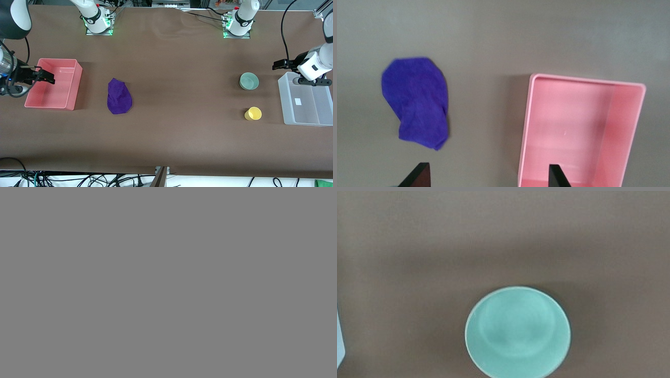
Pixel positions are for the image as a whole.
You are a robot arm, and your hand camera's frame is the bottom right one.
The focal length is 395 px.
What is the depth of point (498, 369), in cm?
49.0
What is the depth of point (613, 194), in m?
0.443
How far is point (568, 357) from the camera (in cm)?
52.2
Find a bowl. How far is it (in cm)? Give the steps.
Pixel: (516, 336)
Endpoints: (465, 336), (570, 336)
Apparent span = 570 - 465 = 105 px
Real span ≈ 12.7 cm
Depth = focal length * real span / apparent span = 395 * 12.7 / 105 = 47.8 cm
